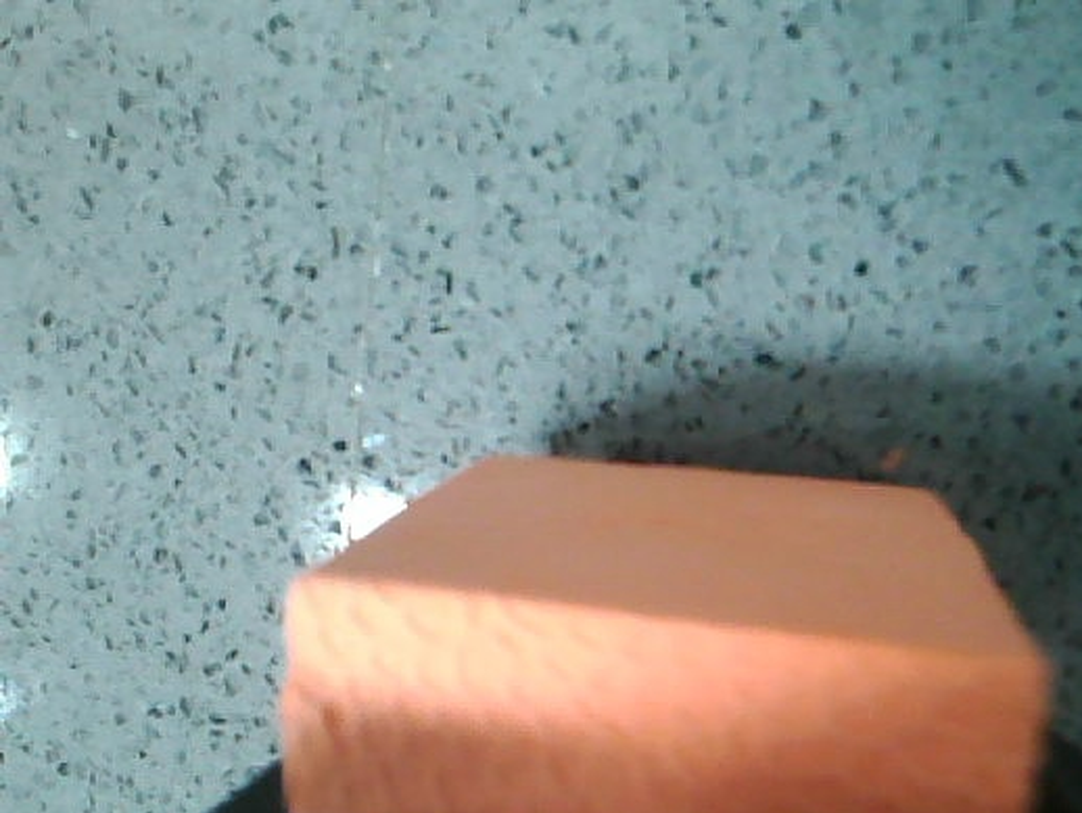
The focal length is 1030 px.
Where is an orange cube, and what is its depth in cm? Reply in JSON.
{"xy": [659, 711], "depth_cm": 8.3}
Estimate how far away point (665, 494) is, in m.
0.12
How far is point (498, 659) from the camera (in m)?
0.09
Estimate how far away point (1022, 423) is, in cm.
13.5
